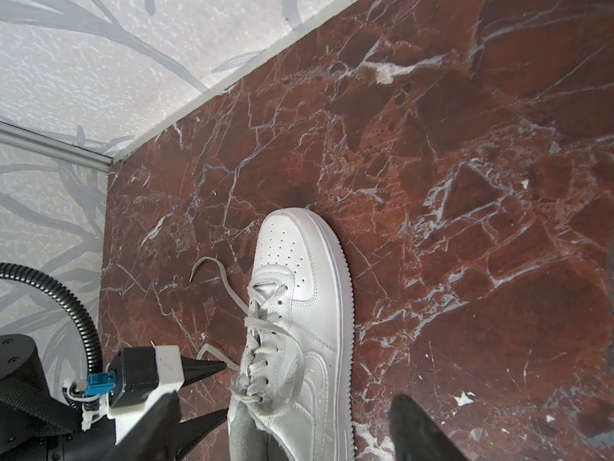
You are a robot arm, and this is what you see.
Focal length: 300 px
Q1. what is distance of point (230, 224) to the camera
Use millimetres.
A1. Looks like 431 mm.

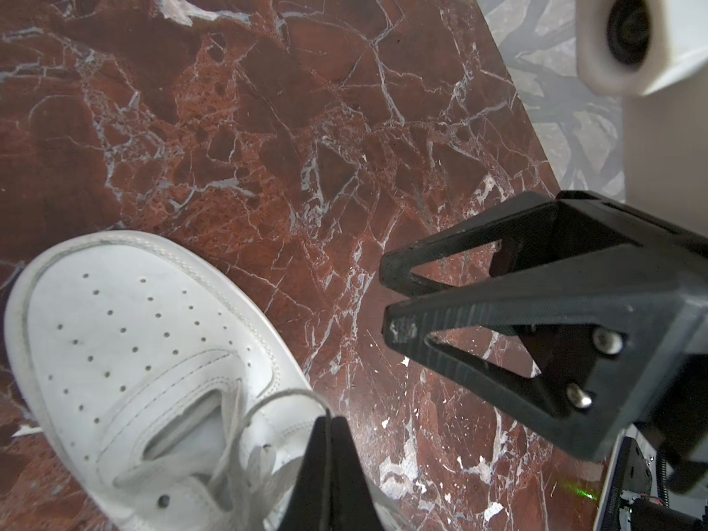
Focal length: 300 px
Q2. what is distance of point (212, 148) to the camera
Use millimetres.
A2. Looks like 191 mm.

